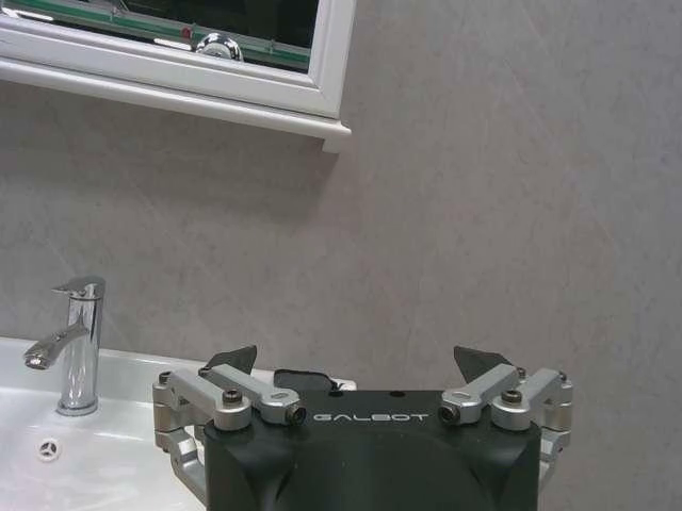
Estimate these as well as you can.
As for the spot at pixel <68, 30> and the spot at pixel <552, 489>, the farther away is the spot at pixel <552, 489>.
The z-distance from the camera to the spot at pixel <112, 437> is 21 inches.
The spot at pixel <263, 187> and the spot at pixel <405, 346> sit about 13 inches from each other.
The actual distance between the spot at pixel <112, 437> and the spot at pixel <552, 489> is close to 28 inches.
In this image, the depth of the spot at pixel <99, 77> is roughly 20 inches.
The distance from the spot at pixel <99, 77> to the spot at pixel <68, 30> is 3 inches.
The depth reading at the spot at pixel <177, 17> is 22 inches.
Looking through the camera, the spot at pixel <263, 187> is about 25 inches away.
